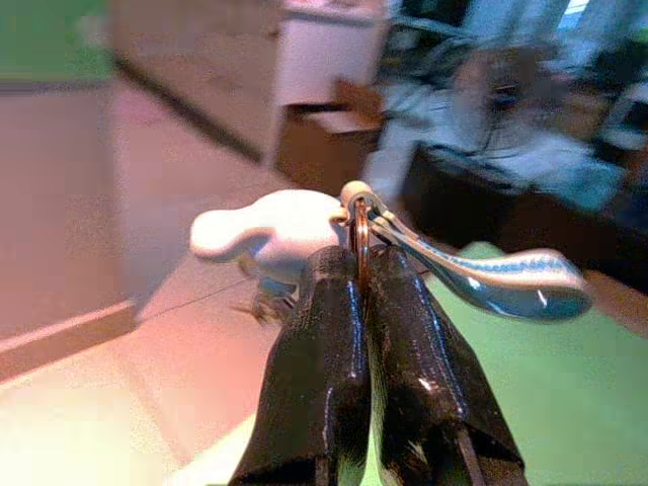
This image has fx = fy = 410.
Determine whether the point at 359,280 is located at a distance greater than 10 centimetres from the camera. no
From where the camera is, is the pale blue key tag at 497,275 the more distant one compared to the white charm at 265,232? no
